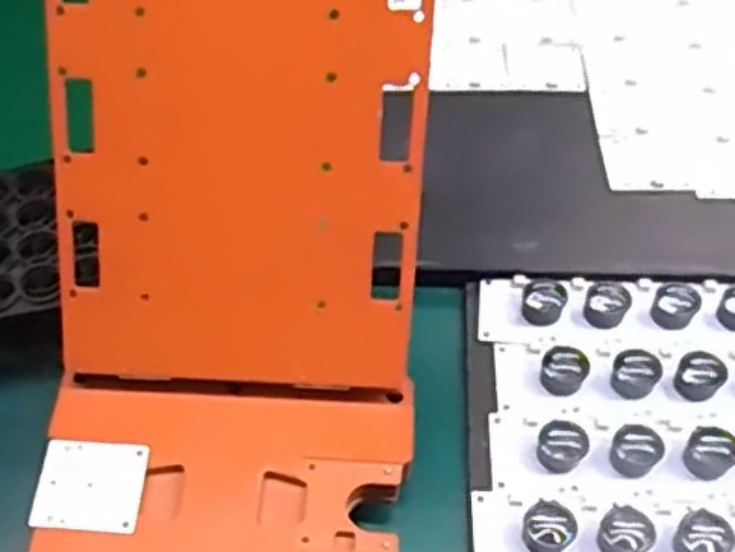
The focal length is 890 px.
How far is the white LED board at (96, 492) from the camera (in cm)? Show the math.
Endpoints: (36, 486), (143, 486)
True span ≈ 4.8 cm
Span in the image = 143 - 36 = 107 px
Depth = focal length × true span / span in the image = 890 × 4.8 / 107 = 39.9 cm
